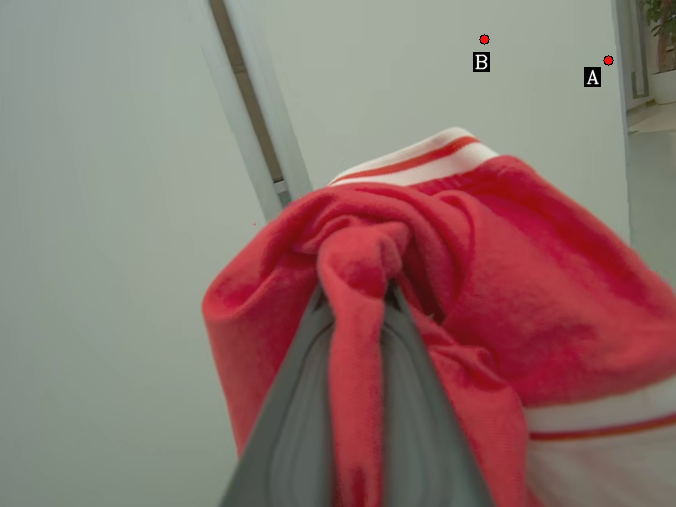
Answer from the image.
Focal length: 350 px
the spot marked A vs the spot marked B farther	spot marked A
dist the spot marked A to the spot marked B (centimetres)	45.3
